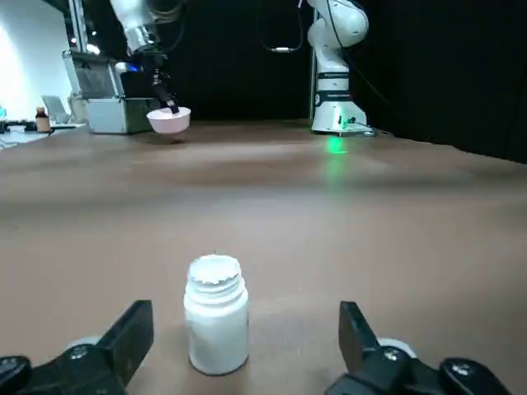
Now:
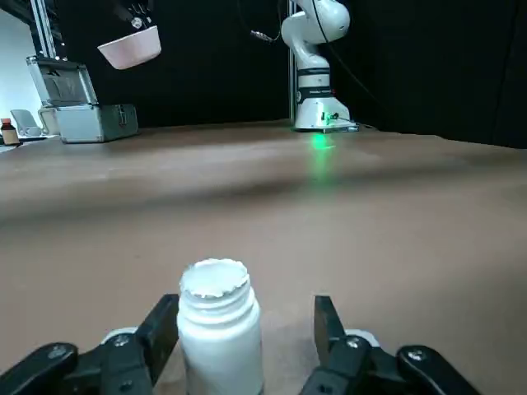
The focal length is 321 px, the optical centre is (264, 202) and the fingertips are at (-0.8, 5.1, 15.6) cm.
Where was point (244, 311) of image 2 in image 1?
[234, 296]
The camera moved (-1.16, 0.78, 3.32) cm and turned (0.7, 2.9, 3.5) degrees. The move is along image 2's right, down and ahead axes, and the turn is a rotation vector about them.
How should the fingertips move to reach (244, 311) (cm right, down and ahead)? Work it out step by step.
Same point in image 1: (234, 296)
Lens distortion: small
Without the rotation = (234, 296) rotated by (-0.7, -2.9, -3.5) degrees = (223, 303)
Disparity in x = 223 - 244 = -21 px
Pixels from centre = 223 - 264 = -41 px
Depth = (focal length · move right - pixels from centre · move ahead) / disparity = (321 · (-1.16) - (-41) · 3.32) / (-21) = (-372.36 - (-136.12)) / (-21) = -236.24 / (-21) = 11.2 cm
Right of the camera = (x - centre x) · depth / focal length = (244 - 264) · 11.2 / 321 = -0.7 cm
Down from the camera = (y - centre y) · depth / focal length = (311 - 202) · 11.2 / 321 = 3.8 cm
Offset = (right, down, depth) - fingertips = (-0.7, 3.8, 11.2) - (-0.8, 5.1, 15.6) = (0.1, -1.3, -4.4) cm
Would closing now pinch that exact spot? maybe
